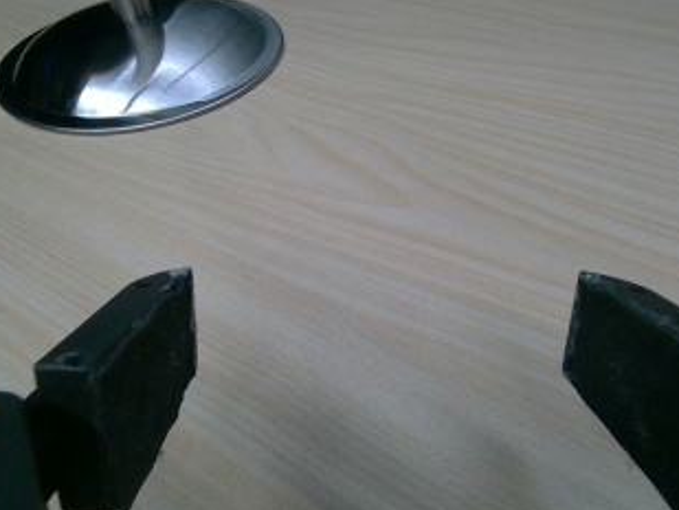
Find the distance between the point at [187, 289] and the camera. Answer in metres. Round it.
Estimated at 0.09m.
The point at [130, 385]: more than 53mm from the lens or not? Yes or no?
Yes
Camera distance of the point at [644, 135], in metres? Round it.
I'd estimate 0.20m.
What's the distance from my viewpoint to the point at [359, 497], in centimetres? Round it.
The point at [359, 497] sits about 11cm away.
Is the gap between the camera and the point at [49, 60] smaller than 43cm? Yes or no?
Yes
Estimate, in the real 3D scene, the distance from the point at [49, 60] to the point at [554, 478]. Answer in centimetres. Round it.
Approximately 28cm.
